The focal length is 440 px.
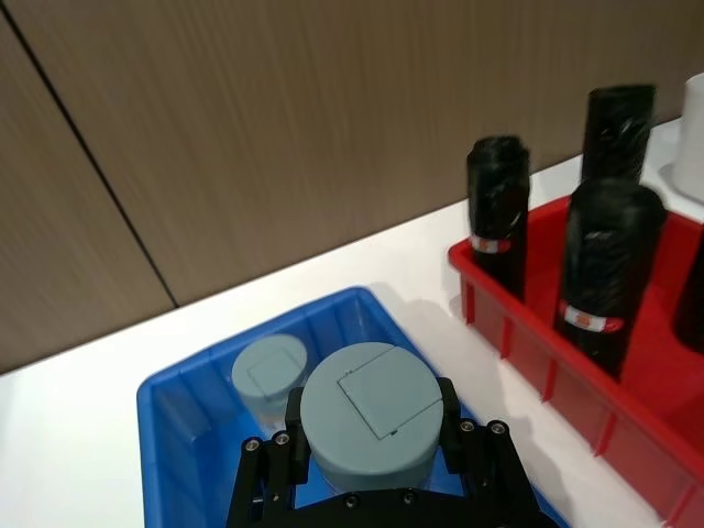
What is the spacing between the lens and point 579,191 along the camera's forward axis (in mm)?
220

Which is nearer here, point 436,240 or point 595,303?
point 595,303

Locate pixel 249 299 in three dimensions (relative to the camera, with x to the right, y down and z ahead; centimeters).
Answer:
(-11.5, 4.6, 47.3)

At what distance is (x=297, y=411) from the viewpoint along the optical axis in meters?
0.165

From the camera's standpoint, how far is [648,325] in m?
0.347

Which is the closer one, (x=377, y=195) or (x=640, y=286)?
(x=640, y=286)

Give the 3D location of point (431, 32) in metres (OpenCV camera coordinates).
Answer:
(0.078, -0.228, 0.436)

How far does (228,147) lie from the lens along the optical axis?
0.415 meters

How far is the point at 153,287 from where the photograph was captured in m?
0.456

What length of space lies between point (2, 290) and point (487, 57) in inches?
21.35

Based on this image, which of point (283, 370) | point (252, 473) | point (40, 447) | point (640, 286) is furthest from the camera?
point (40, 447)

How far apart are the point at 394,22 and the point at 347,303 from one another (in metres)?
0.278

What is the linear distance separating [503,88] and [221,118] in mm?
320

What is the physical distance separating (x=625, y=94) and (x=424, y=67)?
203mm

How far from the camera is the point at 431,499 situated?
13.2cm

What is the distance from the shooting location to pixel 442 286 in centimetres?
43.7

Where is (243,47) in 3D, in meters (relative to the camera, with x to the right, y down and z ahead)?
(-0.097, -0.184, 0.378)

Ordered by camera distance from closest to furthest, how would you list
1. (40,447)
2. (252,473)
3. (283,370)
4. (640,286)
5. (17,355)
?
1. (252,473)
2. (640,286)
3. (283,370)
4. (40,447)
5. (17,355)

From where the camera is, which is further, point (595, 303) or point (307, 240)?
point (307, 240)

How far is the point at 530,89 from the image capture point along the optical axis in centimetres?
51.6

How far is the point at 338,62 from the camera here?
16.34 inches

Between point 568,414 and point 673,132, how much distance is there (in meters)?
0.525

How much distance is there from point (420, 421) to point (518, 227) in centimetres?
19.7
